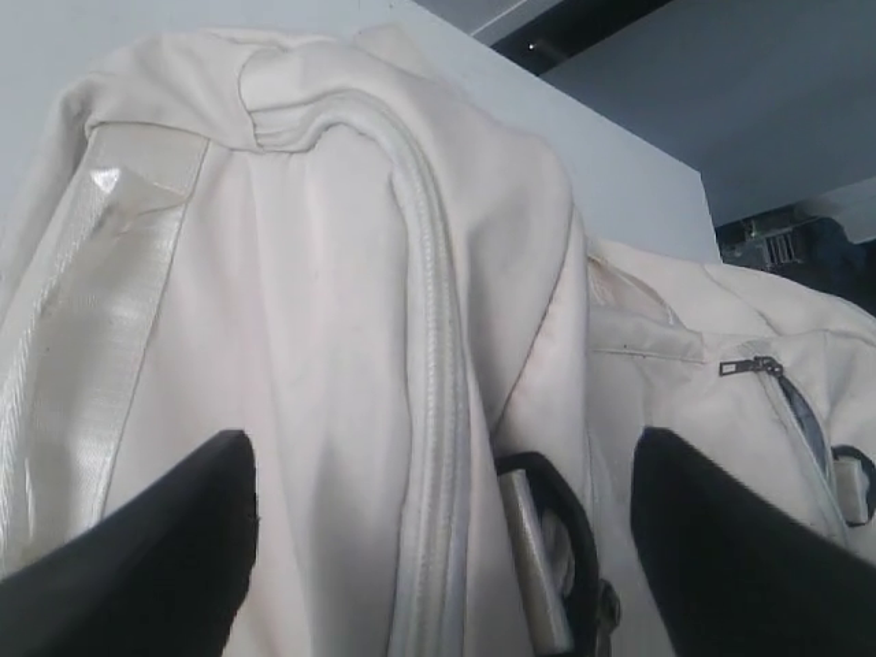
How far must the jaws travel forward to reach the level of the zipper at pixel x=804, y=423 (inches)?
10in

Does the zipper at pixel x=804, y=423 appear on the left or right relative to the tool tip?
right

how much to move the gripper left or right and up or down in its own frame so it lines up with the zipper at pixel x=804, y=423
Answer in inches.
right by 8in / down by 5in

